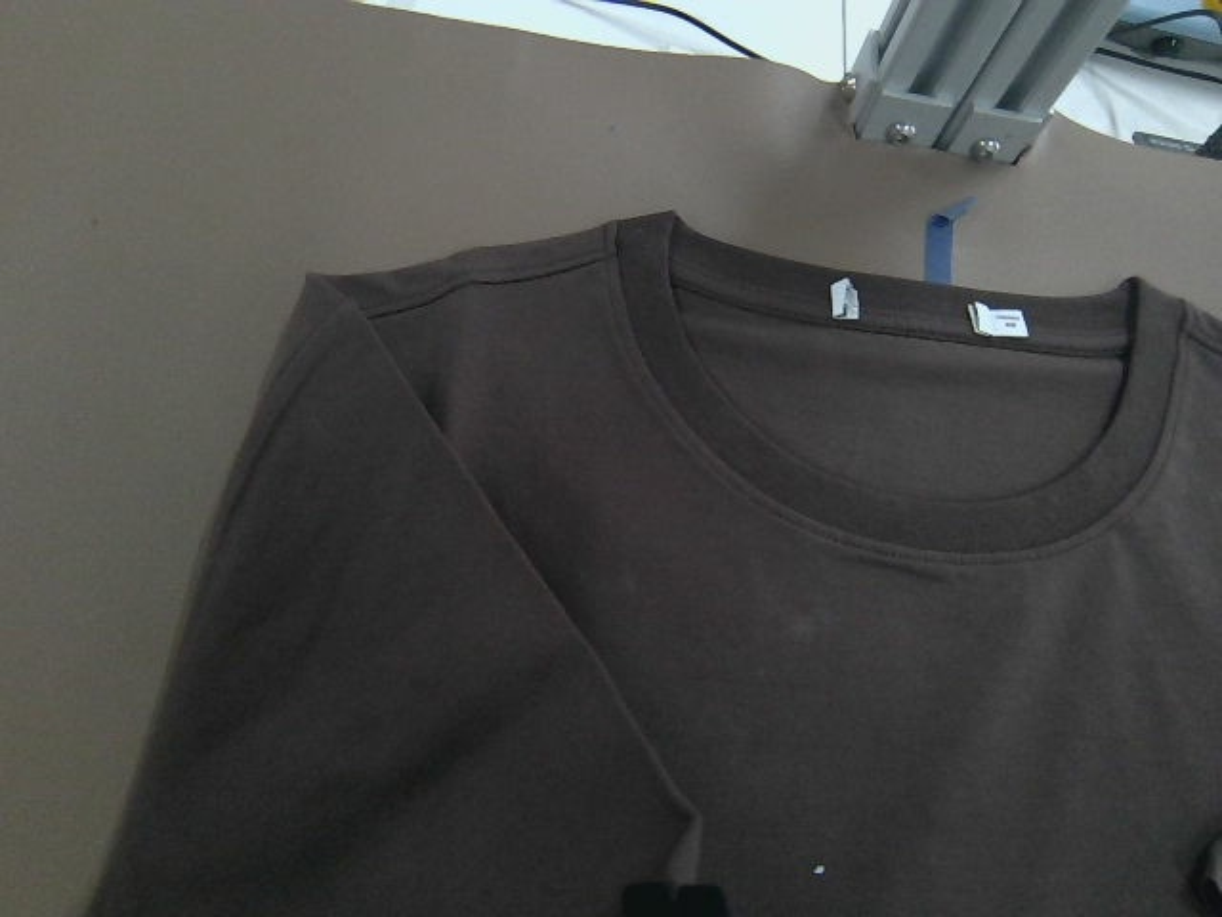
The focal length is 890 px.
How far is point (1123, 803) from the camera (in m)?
0.245
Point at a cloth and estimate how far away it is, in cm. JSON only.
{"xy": [625, 568], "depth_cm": 25.6}
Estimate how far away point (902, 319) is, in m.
0.303
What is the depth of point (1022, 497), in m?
0.281
